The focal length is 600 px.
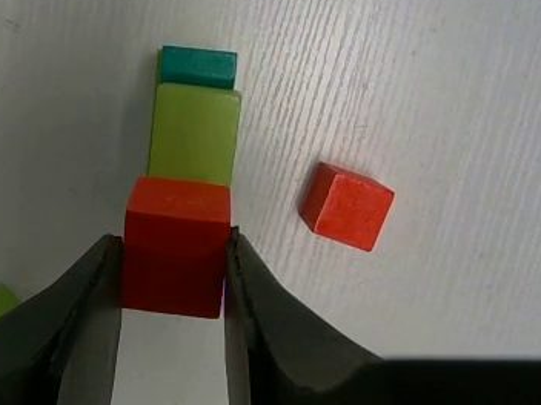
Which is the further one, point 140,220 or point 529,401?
point 140,220

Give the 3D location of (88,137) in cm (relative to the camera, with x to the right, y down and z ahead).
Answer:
(-7.4, -2.7, 23.8)

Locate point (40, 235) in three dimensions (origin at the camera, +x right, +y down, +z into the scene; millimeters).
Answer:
(-96, 14, 244)

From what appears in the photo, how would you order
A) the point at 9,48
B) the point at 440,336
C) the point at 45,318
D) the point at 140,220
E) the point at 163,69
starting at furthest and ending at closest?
the point at 440,336 → the point at 9,48 → the point at 163,69 → the point at 140,220 → the point at 45,318

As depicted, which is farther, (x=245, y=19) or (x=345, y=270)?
(x=345, y=270)

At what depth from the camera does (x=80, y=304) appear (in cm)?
9.6

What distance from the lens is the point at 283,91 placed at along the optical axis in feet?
0.801

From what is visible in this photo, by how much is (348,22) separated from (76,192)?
0.426 feet

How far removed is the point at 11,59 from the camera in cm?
22.8

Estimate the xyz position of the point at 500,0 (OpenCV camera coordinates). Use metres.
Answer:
(0.091, -0.081, 0.247)

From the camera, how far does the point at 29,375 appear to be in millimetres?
65

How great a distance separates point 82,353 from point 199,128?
0.326 ft

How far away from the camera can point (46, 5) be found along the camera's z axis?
0.225m

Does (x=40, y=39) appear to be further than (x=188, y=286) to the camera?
Yes

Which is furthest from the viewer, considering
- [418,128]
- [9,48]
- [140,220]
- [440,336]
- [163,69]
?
[440,336]

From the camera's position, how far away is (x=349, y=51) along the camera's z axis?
244 millimetres

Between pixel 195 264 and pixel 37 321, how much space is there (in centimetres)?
5.6

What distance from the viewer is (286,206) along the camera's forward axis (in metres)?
0.254

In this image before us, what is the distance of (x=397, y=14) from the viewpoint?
0.243 meters

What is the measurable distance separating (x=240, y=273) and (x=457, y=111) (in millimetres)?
169

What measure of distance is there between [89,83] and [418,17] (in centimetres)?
13.4

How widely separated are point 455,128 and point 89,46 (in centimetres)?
15.2

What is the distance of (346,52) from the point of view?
0.244 m
